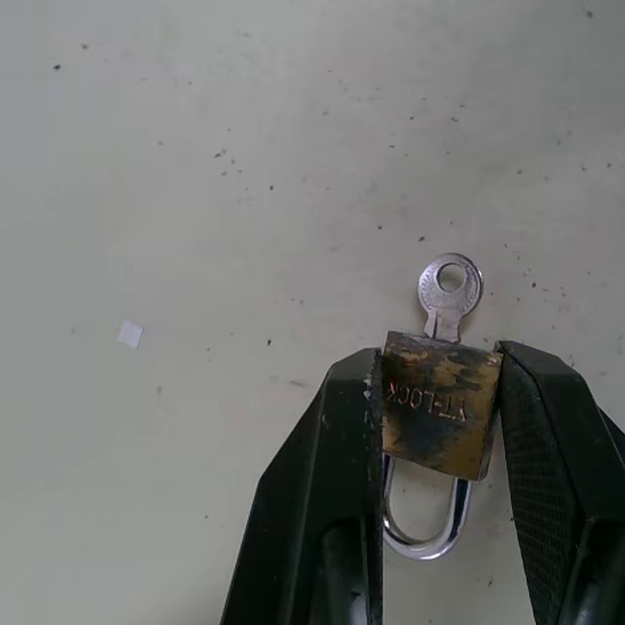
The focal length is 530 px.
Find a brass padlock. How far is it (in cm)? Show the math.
Pixel: (436, 404)
Edges: (424, 466), (446, 342)
Size in pixels = sqrt((446 - 424)**2 + (466 - 342)**2) = 126 px
True size ~ 2.3 cm
Depth = focal length * true size / size in pixels = 530 * 2.3 / 126 = 9.7 cm
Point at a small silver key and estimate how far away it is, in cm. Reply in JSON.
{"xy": [451, 293], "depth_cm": 10.4}
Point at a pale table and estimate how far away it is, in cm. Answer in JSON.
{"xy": [164, 160], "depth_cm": 12.1}
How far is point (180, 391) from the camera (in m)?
0.118
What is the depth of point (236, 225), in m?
0.118
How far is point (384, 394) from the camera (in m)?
0.098
